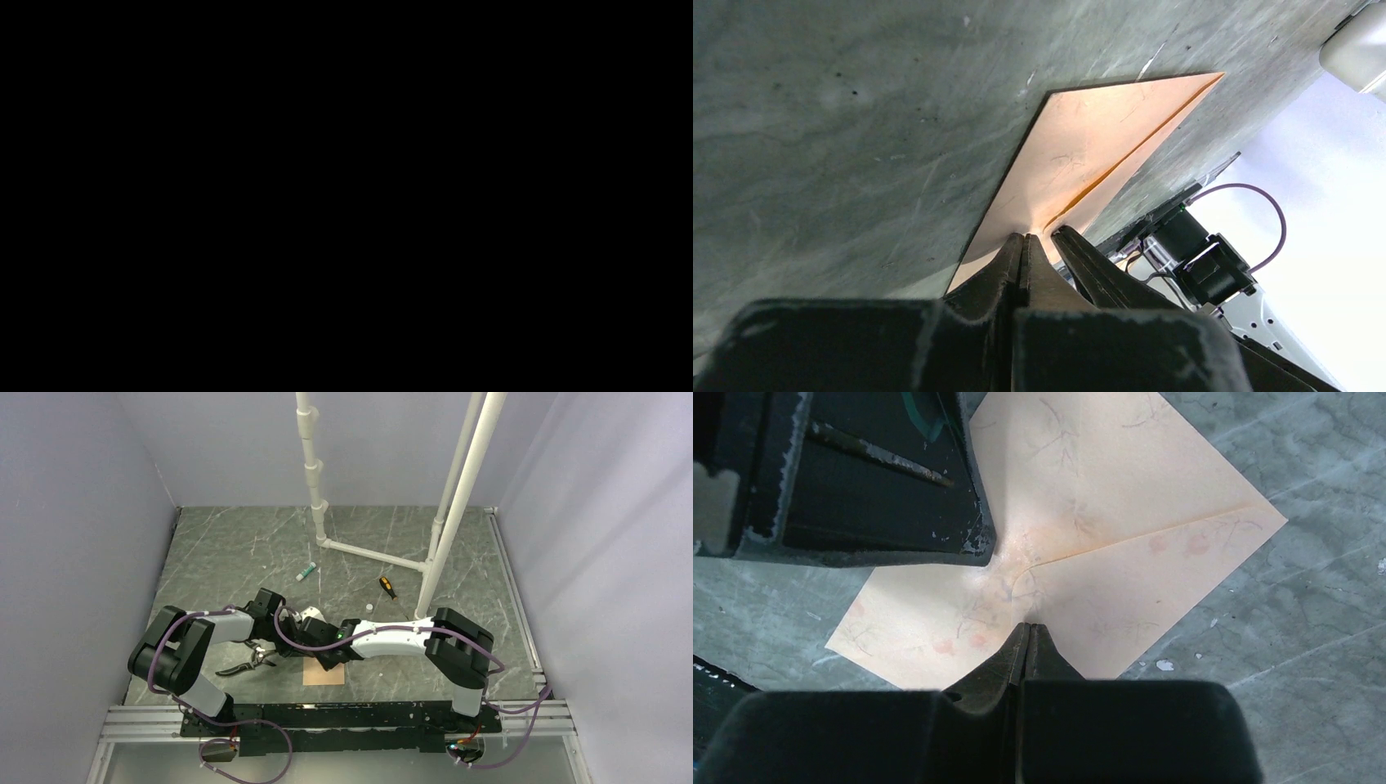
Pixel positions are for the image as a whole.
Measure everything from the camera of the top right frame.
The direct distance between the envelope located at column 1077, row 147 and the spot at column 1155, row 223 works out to 41.0 cm.
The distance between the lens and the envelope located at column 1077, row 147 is 11.7 cm.
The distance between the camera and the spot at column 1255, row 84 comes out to 23.8 cm.
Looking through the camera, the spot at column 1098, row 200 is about 19.7 cm away.
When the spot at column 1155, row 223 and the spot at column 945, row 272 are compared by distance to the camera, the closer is the spot at column 945, row 272.
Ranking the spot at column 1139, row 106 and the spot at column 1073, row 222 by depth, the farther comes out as the spot at column 1073, row 222.
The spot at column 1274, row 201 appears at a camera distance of 67.0 cm.
